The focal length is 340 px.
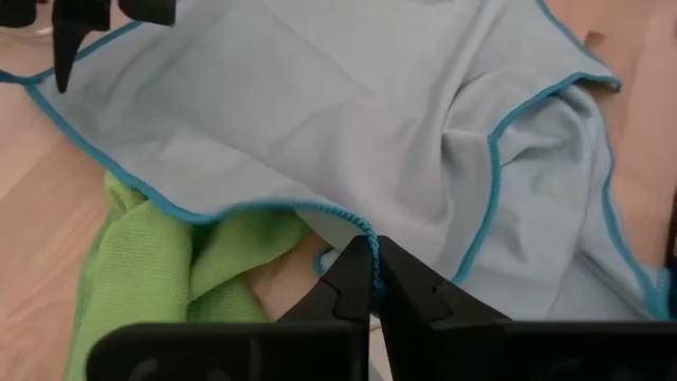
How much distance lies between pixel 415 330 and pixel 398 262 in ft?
0.068

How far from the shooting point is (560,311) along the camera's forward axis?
0.210 metres

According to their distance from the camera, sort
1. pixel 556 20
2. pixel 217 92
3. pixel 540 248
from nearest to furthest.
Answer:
pixel 540 248
pixel 217 92
pixel 556 20

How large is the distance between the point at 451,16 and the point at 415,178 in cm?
18.3

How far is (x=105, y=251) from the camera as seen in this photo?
0.605 feet

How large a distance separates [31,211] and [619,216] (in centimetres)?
40.2

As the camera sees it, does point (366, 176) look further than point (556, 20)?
No

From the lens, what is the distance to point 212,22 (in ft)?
0.901

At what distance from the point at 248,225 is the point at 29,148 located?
7.25 inches

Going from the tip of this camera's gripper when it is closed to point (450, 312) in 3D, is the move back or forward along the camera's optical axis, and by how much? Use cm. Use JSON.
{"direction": "back", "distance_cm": 4.9}

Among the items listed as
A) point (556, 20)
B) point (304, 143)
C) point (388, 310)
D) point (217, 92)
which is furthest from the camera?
point (556, 20)

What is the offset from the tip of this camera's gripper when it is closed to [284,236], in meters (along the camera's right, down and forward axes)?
(-0.045, 0.007, 0.100)

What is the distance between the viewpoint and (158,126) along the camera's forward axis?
0.783ft

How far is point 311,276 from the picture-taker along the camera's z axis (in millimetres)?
218

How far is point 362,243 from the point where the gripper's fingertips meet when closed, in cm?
1.4

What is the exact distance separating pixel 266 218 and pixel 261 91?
0.106 m

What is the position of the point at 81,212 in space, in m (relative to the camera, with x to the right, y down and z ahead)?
(-0.175, 0.013, 0.229)

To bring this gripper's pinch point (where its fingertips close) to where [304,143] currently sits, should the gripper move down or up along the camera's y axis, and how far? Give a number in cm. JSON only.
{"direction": "up", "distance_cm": 5.3}

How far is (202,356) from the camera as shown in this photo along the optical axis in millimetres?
35

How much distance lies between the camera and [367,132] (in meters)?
0.238

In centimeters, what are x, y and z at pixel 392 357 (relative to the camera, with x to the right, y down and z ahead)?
(1.3, 4.0, 8.3)

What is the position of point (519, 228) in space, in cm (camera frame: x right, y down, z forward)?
(10.5, 2.0, 19.9)

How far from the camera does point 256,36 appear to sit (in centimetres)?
27.5

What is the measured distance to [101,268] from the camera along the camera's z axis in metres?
0.183

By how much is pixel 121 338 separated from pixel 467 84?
286 mm

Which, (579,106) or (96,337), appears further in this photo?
(579,106)
